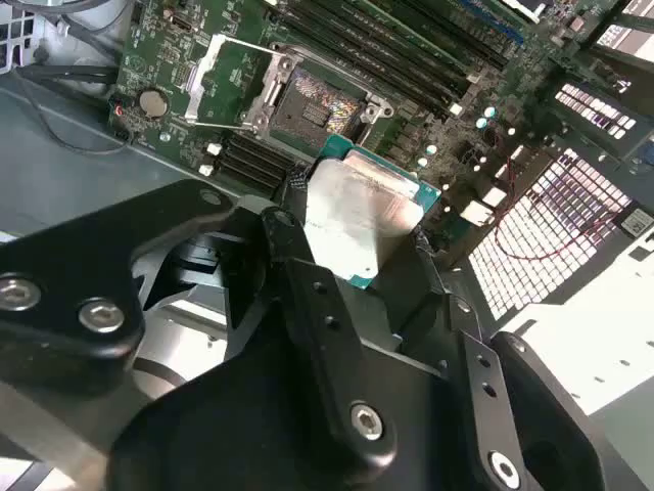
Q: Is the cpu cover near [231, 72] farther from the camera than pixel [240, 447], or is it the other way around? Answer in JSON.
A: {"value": "cpu cover near [231, 72]"}
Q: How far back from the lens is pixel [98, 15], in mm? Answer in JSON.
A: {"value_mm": 289}
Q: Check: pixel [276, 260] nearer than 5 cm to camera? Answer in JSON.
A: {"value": false}
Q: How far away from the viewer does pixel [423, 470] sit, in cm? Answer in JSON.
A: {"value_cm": 6.4}
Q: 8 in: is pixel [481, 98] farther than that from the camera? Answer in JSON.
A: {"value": true}
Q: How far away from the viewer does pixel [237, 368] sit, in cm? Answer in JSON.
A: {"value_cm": 7.0}
